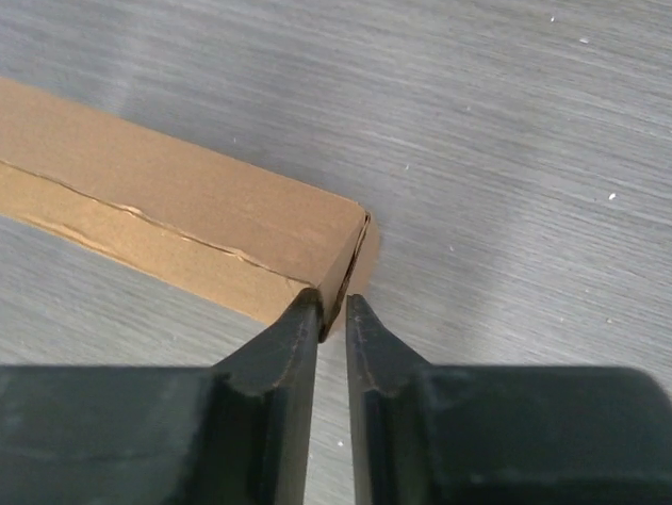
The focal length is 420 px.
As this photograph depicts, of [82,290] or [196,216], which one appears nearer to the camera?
[196,216]

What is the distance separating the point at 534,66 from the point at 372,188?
116 millimetres

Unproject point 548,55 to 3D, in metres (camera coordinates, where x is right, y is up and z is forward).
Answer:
(0.122, 0.113, 0.236)

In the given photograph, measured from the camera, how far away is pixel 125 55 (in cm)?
27.1

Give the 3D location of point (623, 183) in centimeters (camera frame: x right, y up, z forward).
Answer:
(15.8, 3.8, 22.6)

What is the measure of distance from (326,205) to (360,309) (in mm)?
42

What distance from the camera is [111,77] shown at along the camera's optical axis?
0.891 ft

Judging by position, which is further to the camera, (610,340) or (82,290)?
(82,290)

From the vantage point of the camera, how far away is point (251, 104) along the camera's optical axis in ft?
0.844

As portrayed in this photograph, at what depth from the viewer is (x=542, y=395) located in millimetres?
33

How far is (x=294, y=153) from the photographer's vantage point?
0.824 ft

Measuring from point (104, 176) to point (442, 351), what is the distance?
7.23 inches

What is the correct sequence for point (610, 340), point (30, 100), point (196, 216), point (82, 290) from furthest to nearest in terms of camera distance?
point (82, 290)
point (610, 340)
point (30, 100)
point (196, 216)

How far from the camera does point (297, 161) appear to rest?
0.251 m

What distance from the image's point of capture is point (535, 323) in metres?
0.226

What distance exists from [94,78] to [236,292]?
22.6cm

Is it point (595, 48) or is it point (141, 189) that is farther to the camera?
point (595, 48)

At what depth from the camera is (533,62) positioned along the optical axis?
0.778 ft

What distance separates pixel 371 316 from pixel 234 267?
0.152 ft

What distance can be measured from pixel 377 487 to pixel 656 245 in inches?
9.11

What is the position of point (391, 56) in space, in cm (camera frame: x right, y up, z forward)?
(3.3, 11.7, 24.8)

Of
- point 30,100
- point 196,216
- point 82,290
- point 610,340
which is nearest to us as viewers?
point 196,216

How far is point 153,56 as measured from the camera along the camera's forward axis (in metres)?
0.269
